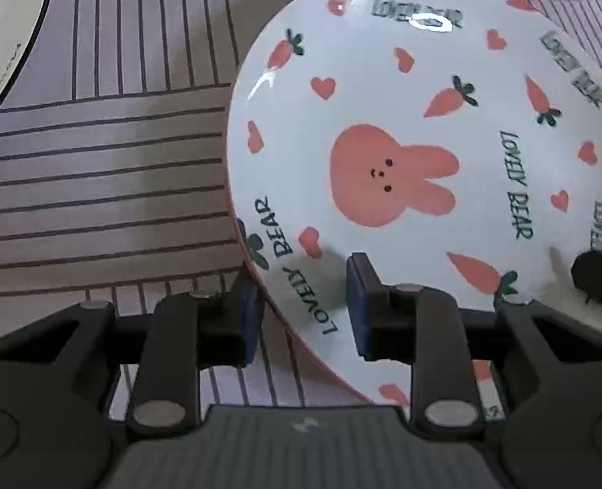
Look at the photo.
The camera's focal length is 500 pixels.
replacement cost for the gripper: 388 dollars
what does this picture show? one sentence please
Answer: a black robot gripper is at the edge of a white plate decorated with a pink bunny, carrots, hearts and the words "lovely bear", on a striped surface.
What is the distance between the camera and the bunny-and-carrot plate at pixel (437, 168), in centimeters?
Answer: Seen from the camera, the bunny-and-carrot plate at pixel (437, 168) lies at a depth of 20.5 centimetres.
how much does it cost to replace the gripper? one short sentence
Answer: replacing the gripper costs 388 dollars.
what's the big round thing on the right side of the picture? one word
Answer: plate
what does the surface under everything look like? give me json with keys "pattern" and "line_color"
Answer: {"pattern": "striped", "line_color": "dark"}
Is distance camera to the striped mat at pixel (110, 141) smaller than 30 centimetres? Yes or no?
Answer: yes
